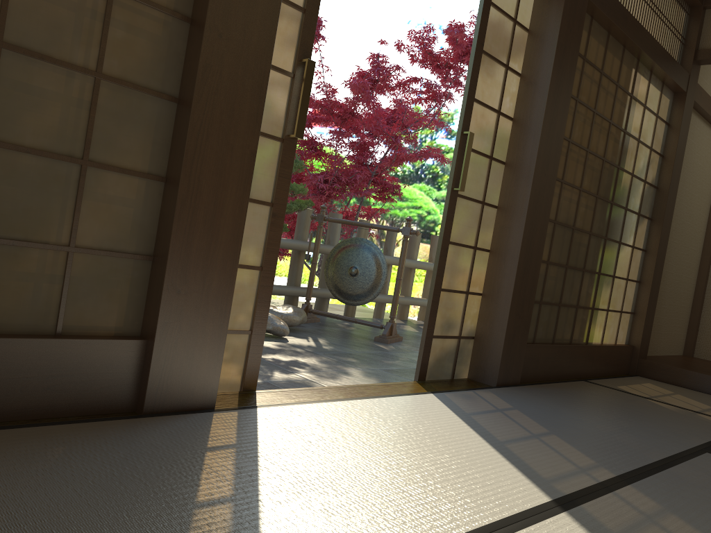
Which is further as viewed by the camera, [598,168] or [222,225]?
[598,168]

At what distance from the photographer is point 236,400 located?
224 cm

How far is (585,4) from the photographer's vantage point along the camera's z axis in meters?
3.45

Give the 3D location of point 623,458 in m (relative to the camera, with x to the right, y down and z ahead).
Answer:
(1.01, 0.72, 2.31)

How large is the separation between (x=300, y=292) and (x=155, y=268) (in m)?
3.89

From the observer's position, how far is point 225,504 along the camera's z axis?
1.37 meters

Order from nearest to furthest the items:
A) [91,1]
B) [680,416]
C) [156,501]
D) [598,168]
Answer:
[156,501] → [91,1] → [680,416] → [598,168]

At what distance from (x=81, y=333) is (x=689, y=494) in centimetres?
198

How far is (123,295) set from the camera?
1.89 m

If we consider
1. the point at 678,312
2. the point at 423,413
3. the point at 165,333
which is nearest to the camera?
the point at 165,333

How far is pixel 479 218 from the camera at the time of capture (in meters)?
3.37

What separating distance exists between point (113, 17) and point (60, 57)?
20cm

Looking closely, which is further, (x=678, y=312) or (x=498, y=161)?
(x=678, y=312)

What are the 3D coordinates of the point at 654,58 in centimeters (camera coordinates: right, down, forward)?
(205, -143, 423)

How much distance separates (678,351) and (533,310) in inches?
112

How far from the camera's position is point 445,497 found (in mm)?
1627

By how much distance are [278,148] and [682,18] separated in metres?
3.93

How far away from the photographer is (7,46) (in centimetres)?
158

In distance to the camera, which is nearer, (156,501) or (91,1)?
(156,501)

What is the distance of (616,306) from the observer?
459 centimetres

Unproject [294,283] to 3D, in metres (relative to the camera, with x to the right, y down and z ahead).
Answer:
(-0.59, 0.16, 5.89)

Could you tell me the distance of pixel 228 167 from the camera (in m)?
1.98

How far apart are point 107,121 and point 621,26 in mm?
3287
